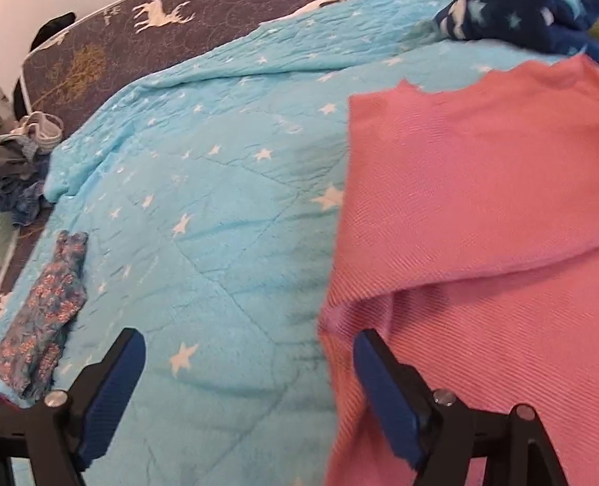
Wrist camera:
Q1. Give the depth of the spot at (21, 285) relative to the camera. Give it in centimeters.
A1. About 57.4 cm.

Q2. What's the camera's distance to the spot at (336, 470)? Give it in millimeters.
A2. About 94 mm.

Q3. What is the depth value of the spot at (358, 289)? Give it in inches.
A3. About 5.4 in.

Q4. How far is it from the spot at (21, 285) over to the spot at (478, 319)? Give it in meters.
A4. About 0.899 m.

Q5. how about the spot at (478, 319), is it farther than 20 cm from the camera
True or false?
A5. False.

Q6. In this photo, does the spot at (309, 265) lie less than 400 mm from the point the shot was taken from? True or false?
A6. True.

